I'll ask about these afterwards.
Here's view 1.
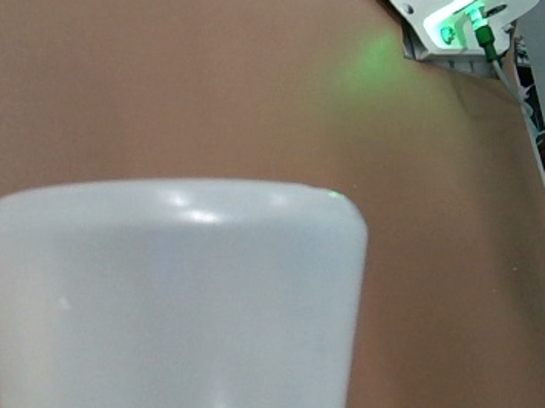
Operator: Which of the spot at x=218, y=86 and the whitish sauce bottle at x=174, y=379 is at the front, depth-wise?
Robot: the whitish sauce bottle at x=174, y=379
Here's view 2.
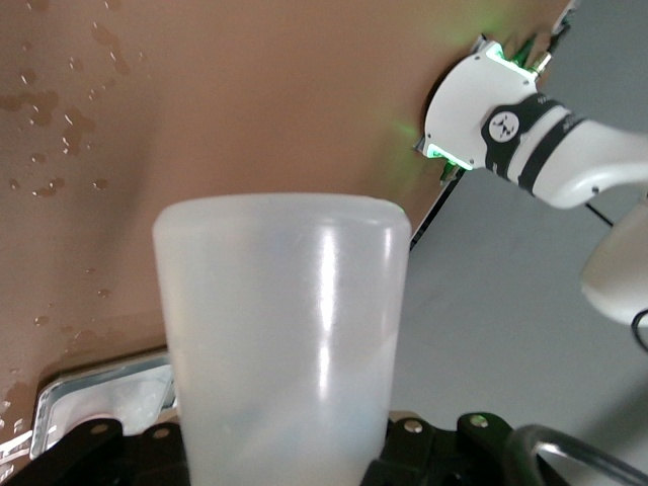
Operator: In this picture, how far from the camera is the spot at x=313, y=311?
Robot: about 0.105 meters
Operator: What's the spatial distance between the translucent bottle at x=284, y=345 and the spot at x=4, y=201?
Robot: about 0.321 meters
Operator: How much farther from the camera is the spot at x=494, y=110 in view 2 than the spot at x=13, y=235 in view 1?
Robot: 0.429 meters
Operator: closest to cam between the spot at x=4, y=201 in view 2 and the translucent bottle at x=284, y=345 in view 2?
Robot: the translucent bottle at x=284, y=345 in view 2
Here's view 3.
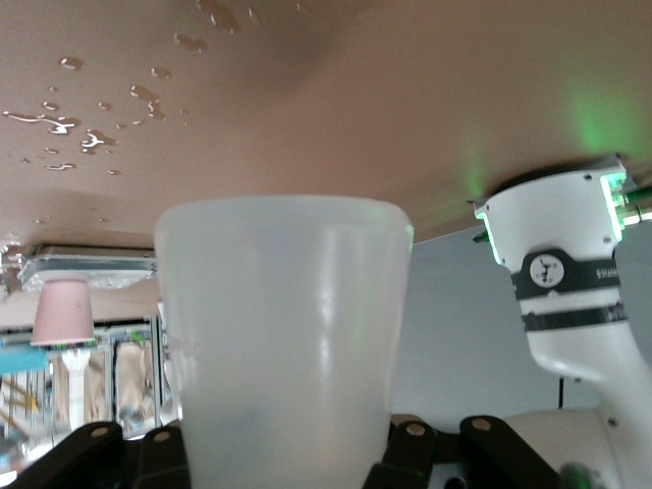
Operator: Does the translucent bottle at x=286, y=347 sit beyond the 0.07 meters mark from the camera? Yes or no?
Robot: yes
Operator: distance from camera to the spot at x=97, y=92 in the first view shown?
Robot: about 0.339 meters
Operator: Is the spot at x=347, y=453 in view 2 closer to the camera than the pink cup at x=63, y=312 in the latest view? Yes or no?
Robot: yes
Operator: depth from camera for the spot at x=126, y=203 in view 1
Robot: about 0.089 meters
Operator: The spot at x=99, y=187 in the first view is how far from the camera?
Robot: about 0.093 meters
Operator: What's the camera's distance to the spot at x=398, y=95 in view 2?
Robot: about 0.526 meters
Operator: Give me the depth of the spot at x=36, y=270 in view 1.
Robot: about 0.089 meters
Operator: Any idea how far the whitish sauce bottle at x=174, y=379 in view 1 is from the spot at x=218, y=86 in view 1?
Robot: about 0.333 meters
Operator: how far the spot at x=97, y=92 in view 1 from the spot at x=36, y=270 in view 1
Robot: about 0.268 meters
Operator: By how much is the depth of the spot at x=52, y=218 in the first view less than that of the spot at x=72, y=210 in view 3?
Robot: 0.321 meters
